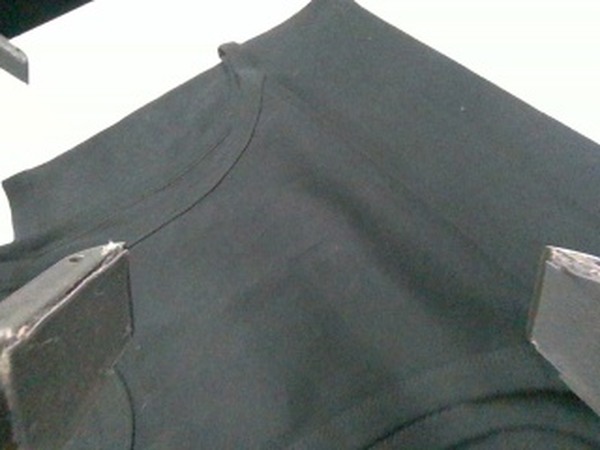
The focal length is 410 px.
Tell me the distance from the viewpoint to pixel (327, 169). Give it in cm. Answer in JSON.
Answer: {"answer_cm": 24.9}
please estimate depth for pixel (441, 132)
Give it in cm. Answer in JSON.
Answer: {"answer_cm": 25.2}
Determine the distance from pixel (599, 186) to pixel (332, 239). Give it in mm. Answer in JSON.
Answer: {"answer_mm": 140}
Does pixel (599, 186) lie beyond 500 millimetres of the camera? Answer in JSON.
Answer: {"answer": false}
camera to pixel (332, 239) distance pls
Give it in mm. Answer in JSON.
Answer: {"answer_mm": 221}
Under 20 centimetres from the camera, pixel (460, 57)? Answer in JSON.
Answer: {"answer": false}
